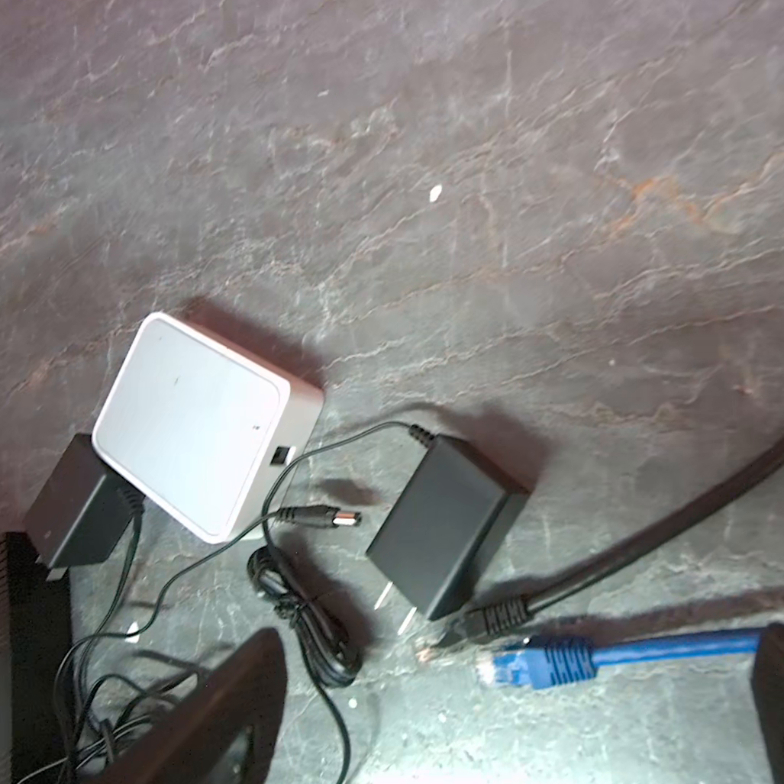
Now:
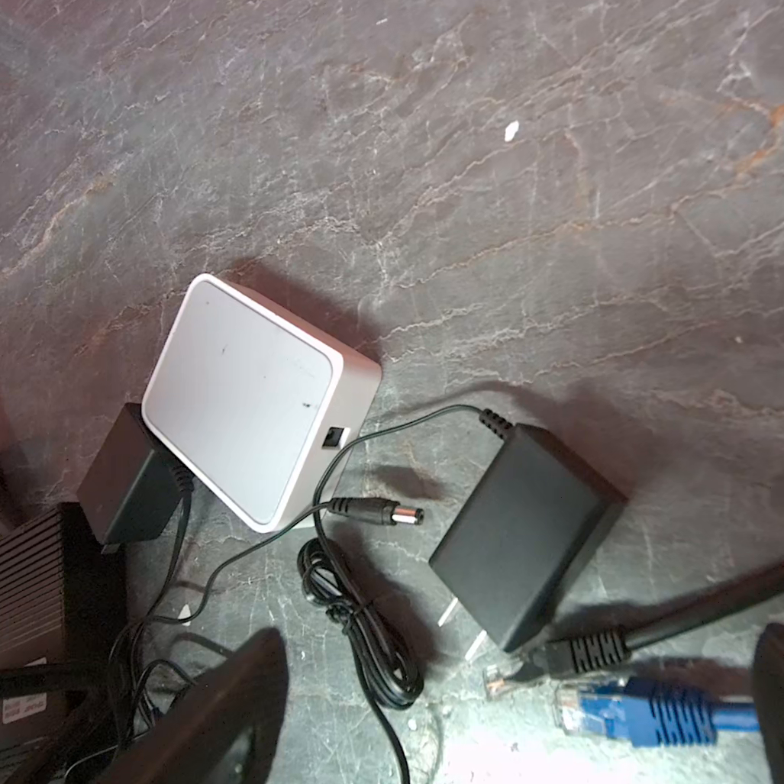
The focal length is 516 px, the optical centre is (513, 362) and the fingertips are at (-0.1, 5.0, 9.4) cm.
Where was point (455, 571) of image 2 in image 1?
[388, 560]
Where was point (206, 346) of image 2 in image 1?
[159, 378]
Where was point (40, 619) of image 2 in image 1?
out of view
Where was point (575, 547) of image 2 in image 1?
[484, 533]
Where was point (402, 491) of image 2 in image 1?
[342, 500]
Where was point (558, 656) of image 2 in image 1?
[474, 623]
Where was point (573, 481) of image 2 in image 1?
[487, 481]
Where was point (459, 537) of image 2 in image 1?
[390, 533]
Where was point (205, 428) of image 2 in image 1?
[158, 453]
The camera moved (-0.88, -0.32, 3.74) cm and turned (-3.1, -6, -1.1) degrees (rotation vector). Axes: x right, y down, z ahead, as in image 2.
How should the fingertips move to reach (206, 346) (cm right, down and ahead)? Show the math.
In image 1: (159, 378)
Lens distortion: small
With the camera's turn undone = (159, 378) rotated by (3.1, 6, 1.1) degrees = (233, 344)
Parallax in x = 233 - 206 = 27 px
Pixels from centre = 233 - 513 = -280 px
Depth = (focal length * move right - pixels from centre * move ahead) / parallax = (516 * (-0.88) - (-280) * 3.74) / 27 = (-454.08 - (-1047.2)) / 27 = 593.12 / 27 = 22.0 cm
Right of the camera = (x - centre x) * depth / focal length = (206 - 513) * 22.0 / 516 = -13.1 cm
Down from the camera = (y - centre y) * depth / focal length = (346 - 362) * 22.0 / 516 = -0.7 cm
From the fingertips = (right, down, depth) - fingertips = (-13.1, -0.7, 22.0) - (-0.1, 5.0, 9.4) = (-13.0, -5.7, 12.6) cm
Would closing now pinch that exact spot? no
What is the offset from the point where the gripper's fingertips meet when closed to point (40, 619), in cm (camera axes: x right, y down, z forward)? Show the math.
In image 1: out of view, so can't triangulate
Depth by eye ~ 23.4 cm
Right of the camera ~ -21.5 cm
Down from the camera ~ 10.9 cm
From the fingertips = (right, down, depth) - fingertips = (-21.5, 10.9, 23.4) - (-0.1, 5.0, 9.4) = (-21.4, 5.9, 14.0) cm
Would closing now pinch that exact spot? no
